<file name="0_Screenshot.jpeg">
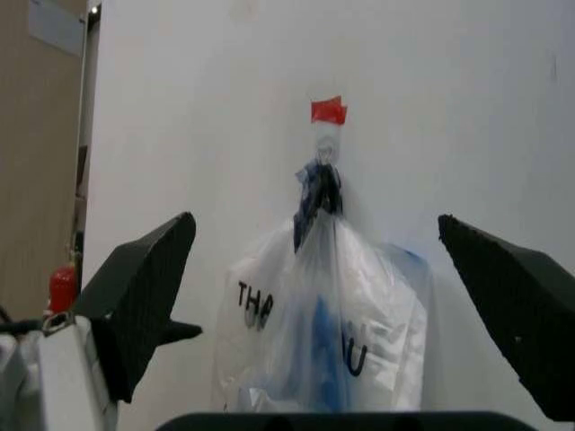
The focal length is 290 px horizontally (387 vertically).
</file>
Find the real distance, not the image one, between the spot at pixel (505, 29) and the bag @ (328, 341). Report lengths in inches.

Approximately 13.4 inches

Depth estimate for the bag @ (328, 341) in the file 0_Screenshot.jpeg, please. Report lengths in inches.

Approximately 14.2 inches

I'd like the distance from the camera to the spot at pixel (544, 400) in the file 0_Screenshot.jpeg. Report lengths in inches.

Approximately 3.1 inches

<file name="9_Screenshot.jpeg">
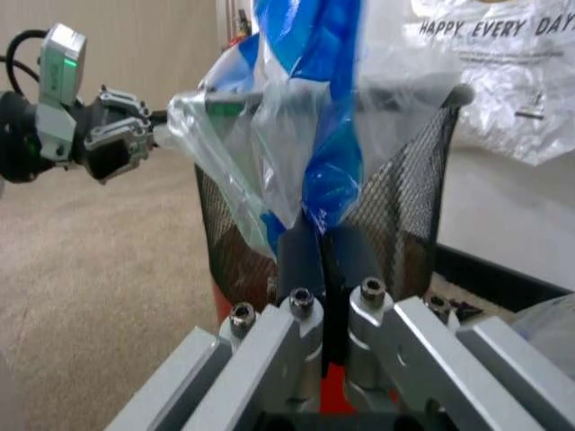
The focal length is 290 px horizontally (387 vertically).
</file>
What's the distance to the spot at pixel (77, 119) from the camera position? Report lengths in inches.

Approximately 11.3 inches

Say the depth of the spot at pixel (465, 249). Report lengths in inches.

Approximately 19.7 inches

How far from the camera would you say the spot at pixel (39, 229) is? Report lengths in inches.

Approximately 34.9 inches

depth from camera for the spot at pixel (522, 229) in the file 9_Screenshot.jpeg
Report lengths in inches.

Approximately 16.8 inches

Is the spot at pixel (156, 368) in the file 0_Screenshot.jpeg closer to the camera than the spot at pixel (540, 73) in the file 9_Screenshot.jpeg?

No

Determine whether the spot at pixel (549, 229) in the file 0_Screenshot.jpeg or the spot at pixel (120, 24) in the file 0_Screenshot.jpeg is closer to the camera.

The spot at pixel (549, 229) in the file 0_Screenshot.jpeg

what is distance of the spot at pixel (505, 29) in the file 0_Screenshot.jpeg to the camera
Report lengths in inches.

Approximately 12.9 inches

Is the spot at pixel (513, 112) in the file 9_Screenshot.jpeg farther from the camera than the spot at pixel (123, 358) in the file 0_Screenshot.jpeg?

Yes

